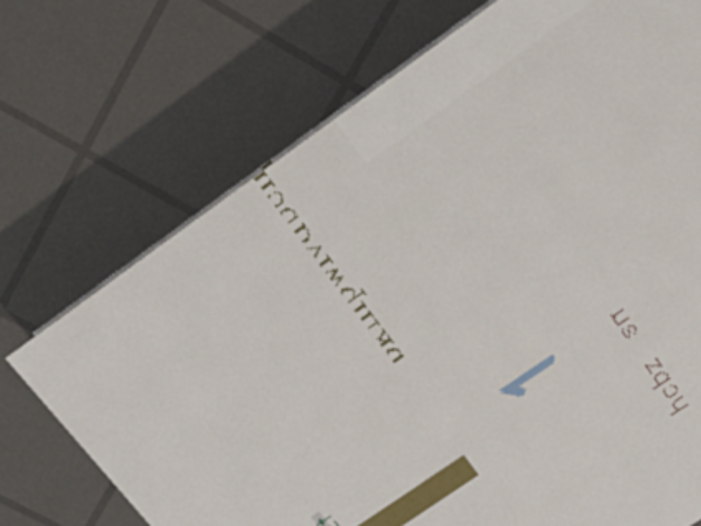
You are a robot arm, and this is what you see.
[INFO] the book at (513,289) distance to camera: 17 centimeters
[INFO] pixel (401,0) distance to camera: 18 centimeters
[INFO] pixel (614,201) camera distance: 17 centimeters
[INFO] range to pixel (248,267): 17 centimeters
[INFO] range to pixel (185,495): 19 centimeters
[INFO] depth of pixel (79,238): 19 centimeters
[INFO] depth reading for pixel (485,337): 18 centimeters
